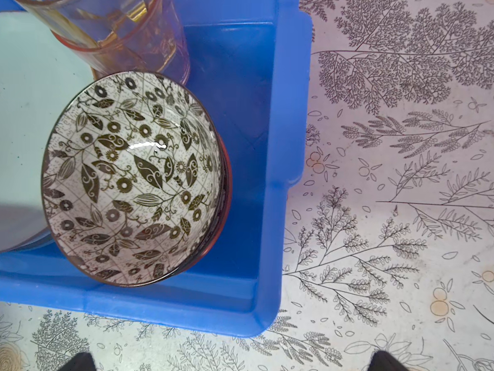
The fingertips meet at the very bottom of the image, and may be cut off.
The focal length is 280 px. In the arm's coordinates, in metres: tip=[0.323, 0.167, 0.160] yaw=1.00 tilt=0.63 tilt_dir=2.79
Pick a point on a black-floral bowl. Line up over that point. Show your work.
Black-floral bowl: pixel (137, 167)
Going straight down, the gripper lands at: (244, 329)
Error right in the image ≈ -0.085 m
Error up in the image ≈ 0.097 m
Image right, in the arm's axes = (cos(yaw), sin(yaw)) = (cos(1.00), sin(1.00)) = (0.540, 0.841)
Image up, in the arm's axes = (-sin(yaw), cos(yaw)) = (-0.841, 0.540)
Move = error right × image right + error up × image up = -0.085 × (0.540, 0.841) + 0.097 × (-0.841, 0.540) = (-0.127, -0.019) m
New position = tip + move = (0.323, 0.167) + (-0.127, -0.019) = (0.196, 0.148) m
Length of the move = √((-0.127)² + (-0.019)²) = 0.128 m
Lined up before moving (within 0.02 m)? 0.128 ≥ 0.02, so no
